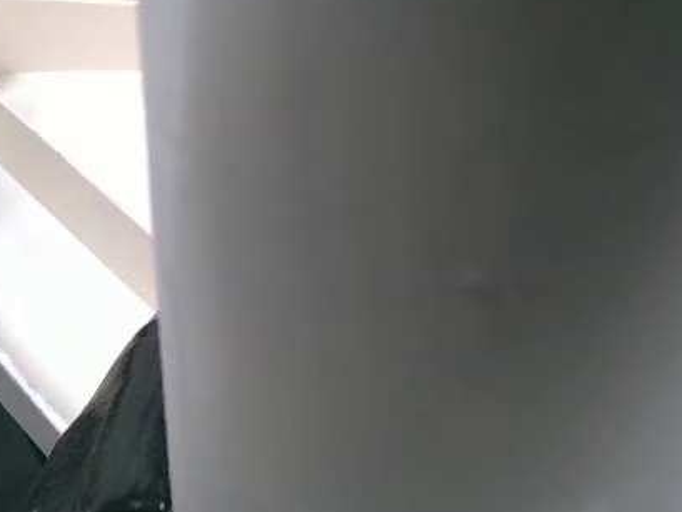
Depth to the spot at (x=476, y=164), please. Measure in centimeters.
Approx. 5.2cm
Is the spot at (x=124, y=389) further back in the scene than the spot at (x=454, y=4)? True or false?
True
Determine the distance from the spot at (x=649, y=494) to the spot at (x=401, y=279). Measure in centimeters.
Approx. 3.2cm
how far away is the spot at (x=401, y=279) from the camera in this shot
Measure in centimeters.
Approx. 5.6cm
Guess how far the spot at (x=534, y=361) is from the lens. Measure in centimeters.
Approx. 5.7cm
Estimate depth: the spot at (x=649, y=494). Measure in centimeters.
Approx. 6.5cm
